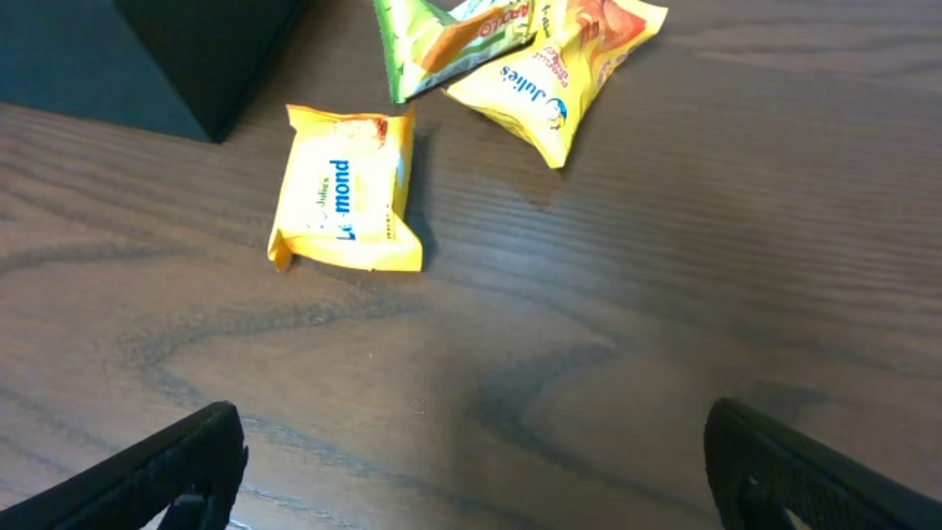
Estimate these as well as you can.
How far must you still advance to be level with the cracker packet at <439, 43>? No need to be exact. 0.18 m.
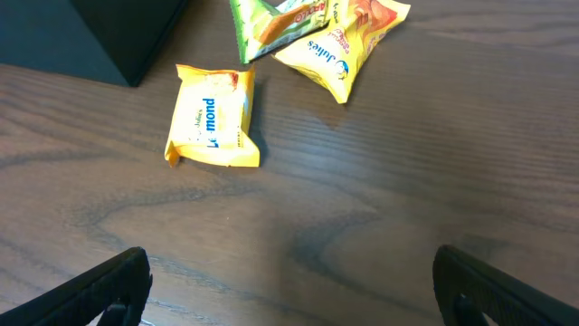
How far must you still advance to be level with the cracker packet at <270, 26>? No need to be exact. 0.18 m.
